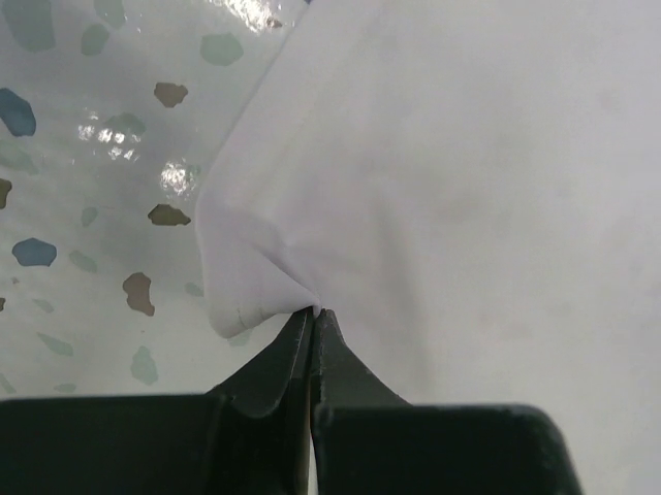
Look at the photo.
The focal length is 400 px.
| nearer the camera, the spot at (448, 141) or the spot at (435, 308) | The spot at (448, 141) |
| the spot at (9, 154) depth from viewpoint | 0.14 m |
| range to the spot at (426, 385) | 0.19 m |
| the spot at (398, 231)-the spot at (228, 47) closer to camera | The spot at (228, 47) |
| the spot at (132, 316) distance to camera | 0.17 m |
